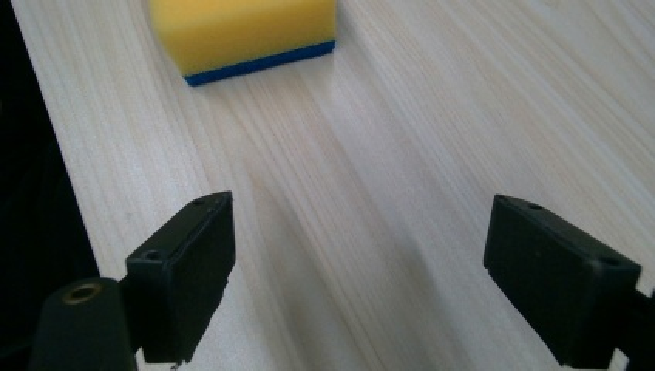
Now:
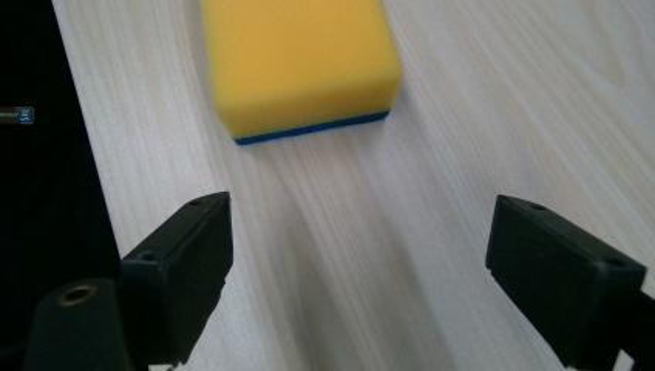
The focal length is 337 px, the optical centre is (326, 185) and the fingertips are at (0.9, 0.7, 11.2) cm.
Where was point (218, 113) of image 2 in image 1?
[161, 41]
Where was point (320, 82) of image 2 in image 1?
[257, 4]
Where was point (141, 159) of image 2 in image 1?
[96, 113]
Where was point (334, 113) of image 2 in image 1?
[278, 43]
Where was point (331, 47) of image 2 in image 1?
out of view
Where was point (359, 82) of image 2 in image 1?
[295, 3]
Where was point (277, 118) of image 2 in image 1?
[222, 49]
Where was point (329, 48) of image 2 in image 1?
out of view
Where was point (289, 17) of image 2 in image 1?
out of view
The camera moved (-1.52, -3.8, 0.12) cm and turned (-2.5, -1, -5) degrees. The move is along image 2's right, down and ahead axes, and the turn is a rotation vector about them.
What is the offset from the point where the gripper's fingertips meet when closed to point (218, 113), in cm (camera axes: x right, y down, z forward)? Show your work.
Same point in image 1: (161, 41)
Lens distortion: small
Without the rotation = (161, 41) rotated by (2.5, 1, 5) degrees = (179, 11)
Shift in y = 11 − 113 = -102 px
Pixels from centre = 11 − 185 = -174 px
Depth = (focal length × move down − pixels from centre × move ahead) ÷ shift = (337 × (-3.8) − (-174) × 0.12) ÷ (-102) = (-1280.6 − (-20.88)) ÷ (-102) = -1259.72 ÷ (-102) = 12.4 cm
Right of the camera = (x − centre x) × depth ÷ focal length = (218 − 326) × 12.4 ÷ 337 = -4.0 cm
Down from the camera = (y − centre y) × depth ÷ focal length = (113 − 185) × 12.4 ÷ 337 = -2.6 cm
From the fingertips = (right, down, depth) − fingertips = (-4.0, -2.6, 12.4) − (0.9, 0.7, 11.2) = (-4.9, -3.3, 1.2) cm
If I closed now, would that point be between the fingertips? no
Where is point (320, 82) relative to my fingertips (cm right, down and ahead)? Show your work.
Same point in image 1: (257, 4)
Lens distortion: small
Without the rotation = (257, 4) rotated by (2.5, 1, 5) degrees = (278, -20)
Shift in y = -20 − 82 = -102 px
Pixels from centre = -20 − 185 = -205 px
Depth = (focal length × move down − pixels from centre × move ahead) ÷ shift = (337 × (-3.8) − (-205) × 0.12) ÷ (-102) = (-1280.6 − (-24.6)) ÷ (-102) = -1256 ÷ (-102) = 12.3 cm
Right of the camera = (x − centre x) × depth ÷ focal length = (320 − 326) × 12.3 ÷ 337 = -0.2 cm
Down from the camera = (y − centre y) × depth ÷ focal length = (82 − 185) × 12.3 ÷ 337 = -3.8 cm
From the fingertips = (right, down, depth) − fingertips = (-0.2, -3.8, 12.3) − (0.9, 0.7, 11.2) = (-1.1, -4.5, 1.1) cm
If I closed now, would that point be between the fingertips? no
